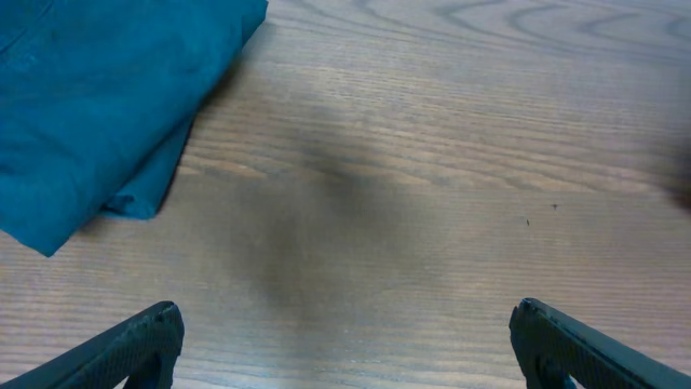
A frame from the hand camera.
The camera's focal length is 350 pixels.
the point at column 460, row 237 distance from viewpoint: 333 mm.
farther object (the point at column 499, row 252 | the point at column 29, row 104): The point at column 499, row 252.
sensor-to-point at column 27, row 115 distance: 237 mm.
d(the point at column 460, row 237, the point at column 485, row 84): 198 mm.
